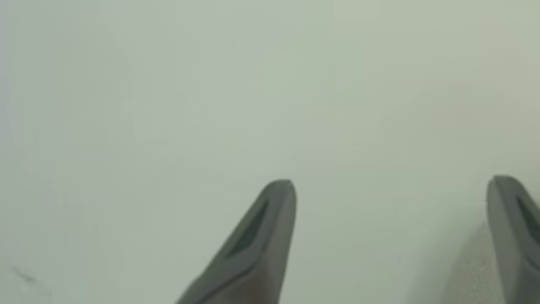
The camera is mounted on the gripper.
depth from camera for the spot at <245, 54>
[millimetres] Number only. 476
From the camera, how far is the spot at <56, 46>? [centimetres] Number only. 51.6
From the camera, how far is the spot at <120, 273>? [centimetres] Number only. 66.8
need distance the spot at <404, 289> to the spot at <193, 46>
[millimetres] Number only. 382
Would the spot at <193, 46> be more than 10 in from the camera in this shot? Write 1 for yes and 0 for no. 1
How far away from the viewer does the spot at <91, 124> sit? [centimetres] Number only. 55.5
